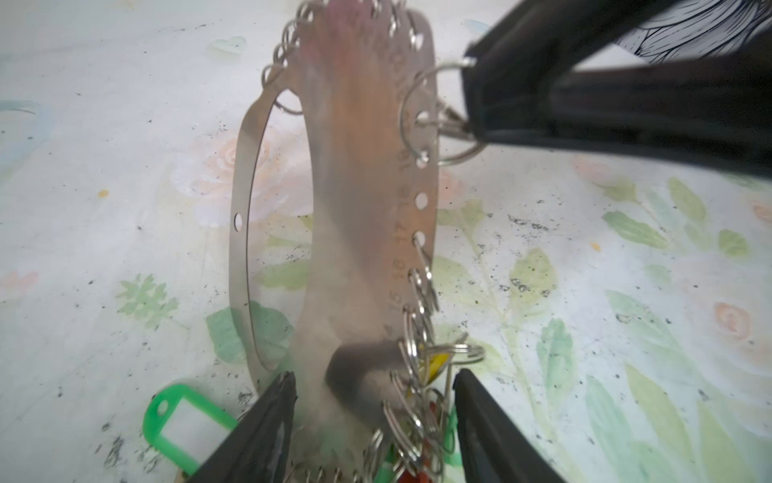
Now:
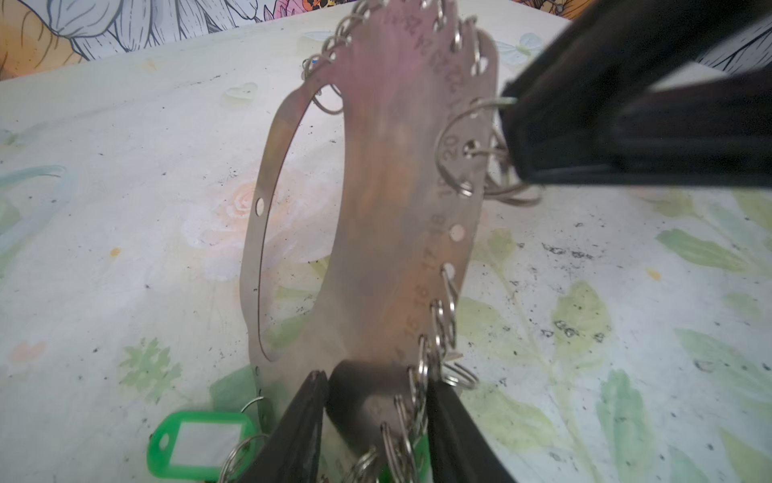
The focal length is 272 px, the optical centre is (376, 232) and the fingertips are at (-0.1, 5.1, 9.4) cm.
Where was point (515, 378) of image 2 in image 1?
[474, 322]
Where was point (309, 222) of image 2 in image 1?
[298, 179]
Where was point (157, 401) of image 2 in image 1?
[156, 328]
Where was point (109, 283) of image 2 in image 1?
[100, 223]
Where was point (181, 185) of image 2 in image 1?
[169, 134]
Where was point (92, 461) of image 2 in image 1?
[96, 376]
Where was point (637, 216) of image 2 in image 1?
[589, 198]
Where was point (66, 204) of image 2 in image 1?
[45, 142]
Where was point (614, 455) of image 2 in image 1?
[546, 380]
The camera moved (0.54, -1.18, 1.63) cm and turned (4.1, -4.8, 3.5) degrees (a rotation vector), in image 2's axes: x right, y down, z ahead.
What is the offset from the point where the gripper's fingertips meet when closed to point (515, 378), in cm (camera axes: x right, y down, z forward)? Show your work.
Same point in image 1: (474, 322)
Lens distortion: small
With the camera's turn undone = (474, 322) rotated by (-4.1, 4.8, -3.5) degrees = (510, 341)
Shift in y = 341 - 378 = -37 px
Pixels from centre = 341 - 232 = 109 px
Depth = (focal length · move down - pixels from centre · move ahead) / shift = (272 · (-1.18) - 109 · 1.63) / (-37) = (-320.96 - 177.67) / (-37) = -498.63 / (-37) = 13.5 cm
Right of the camera ≈ 6.9 cm
Down from the camera ≈ 6.8 cm
Offset = (right, down, depth) - fingertips = (6.9, 6.8, 13.5) - (-0.1, 5.1, 9.4) = (7.0, 1.7, 4.1) cm
Between the fingers? no
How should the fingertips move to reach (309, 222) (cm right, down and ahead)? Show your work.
Same point in image 1: (298, 179)
Lens distortion: small, but non-square pixels can throw off triangulation
Depth ≈ 19.3 cm
Right of the camera = (x - centre x) · depth / focal length = (309 - 376) · 19.3 / 272 = -4.8 cm
Down from the camera = (y - centre y) · depth / focal length = (222 - 232) · 19.3 / 272 = -0.7 cm
Offset = (right, down, depth) - fingertips = (-4.8, -0.7, 19.3) - (-0.1, 5.1, 9.4) = (-4.7, -5.8, 9.9) cm
Between the fingers? no
